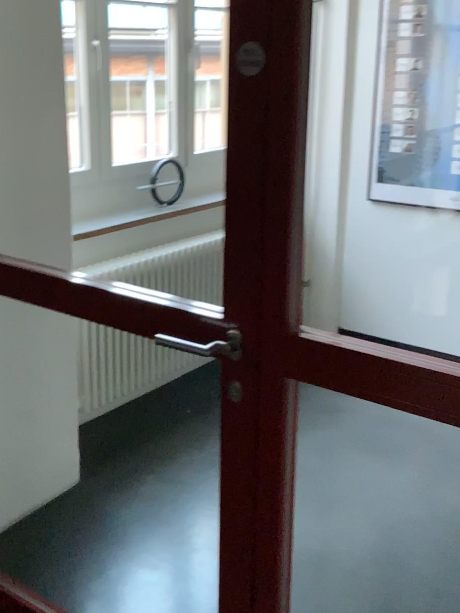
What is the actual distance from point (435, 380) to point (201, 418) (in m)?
2.37

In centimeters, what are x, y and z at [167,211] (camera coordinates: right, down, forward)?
(-31, -47, 396)

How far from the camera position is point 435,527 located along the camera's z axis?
288 cm

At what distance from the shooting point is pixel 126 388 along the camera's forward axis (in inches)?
140

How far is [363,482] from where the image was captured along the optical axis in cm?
315

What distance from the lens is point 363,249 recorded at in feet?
14.5

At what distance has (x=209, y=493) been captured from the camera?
10.0ft

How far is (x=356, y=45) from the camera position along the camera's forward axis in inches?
163

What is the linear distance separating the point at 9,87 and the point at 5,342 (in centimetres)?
83

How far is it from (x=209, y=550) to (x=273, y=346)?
54.3 inches

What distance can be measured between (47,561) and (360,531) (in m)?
1.06

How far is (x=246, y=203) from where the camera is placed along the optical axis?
1470 millimetres

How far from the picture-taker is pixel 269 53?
4.67ft

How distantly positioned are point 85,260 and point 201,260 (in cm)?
64

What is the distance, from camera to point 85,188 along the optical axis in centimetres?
350

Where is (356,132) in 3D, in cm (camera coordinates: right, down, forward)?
(67, -93, 426)

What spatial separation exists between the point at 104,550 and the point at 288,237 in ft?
5.28

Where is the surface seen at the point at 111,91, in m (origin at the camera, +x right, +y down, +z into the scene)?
(-0.54, -0.99, 3.62)
